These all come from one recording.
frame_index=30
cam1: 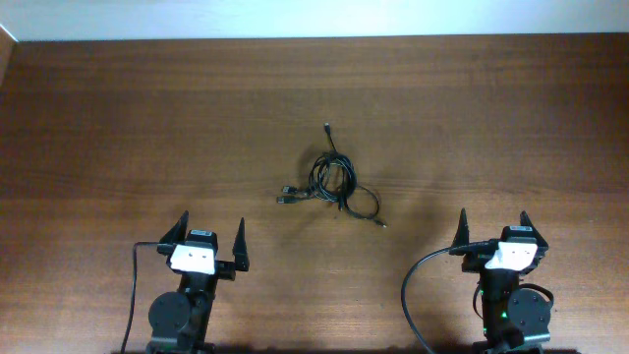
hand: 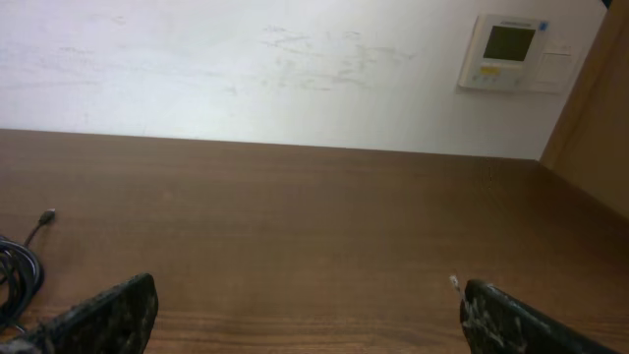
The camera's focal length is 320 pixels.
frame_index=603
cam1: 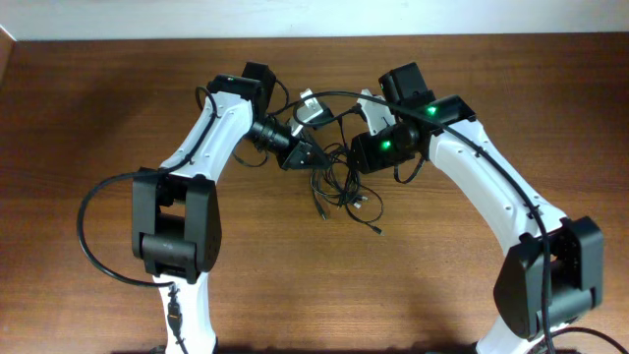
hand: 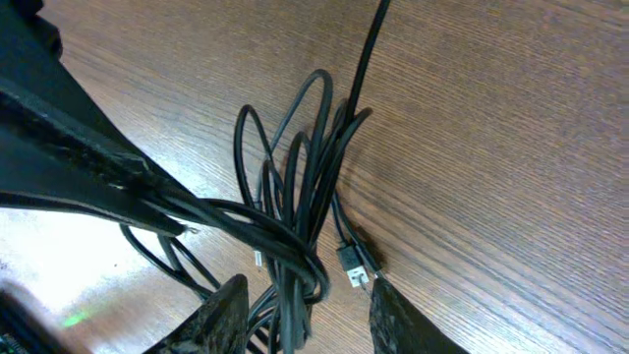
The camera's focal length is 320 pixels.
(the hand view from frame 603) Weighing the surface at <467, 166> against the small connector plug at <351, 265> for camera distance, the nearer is the surface at <467, 166>.
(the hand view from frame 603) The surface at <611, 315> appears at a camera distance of 0.177 m.
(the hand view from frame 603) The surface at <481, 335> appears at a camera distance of 0.203 m.
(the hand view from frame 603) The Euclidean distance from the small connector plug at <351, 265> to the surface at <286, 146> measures 0.099 m.
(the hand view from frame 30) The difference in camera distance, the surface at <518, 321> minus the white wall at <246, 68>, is -0.497 m.
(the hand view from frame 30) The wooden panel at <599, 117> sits 0.584 m from the camera.
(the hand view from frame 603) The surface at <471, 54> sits 0.191 m from the camera.
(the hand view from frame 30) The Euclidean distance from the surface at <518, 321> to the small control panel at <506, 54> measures 0.673 m.
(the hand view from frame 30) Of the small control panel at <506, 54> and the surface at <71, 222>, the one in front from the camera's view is the surface at <71, 222>.
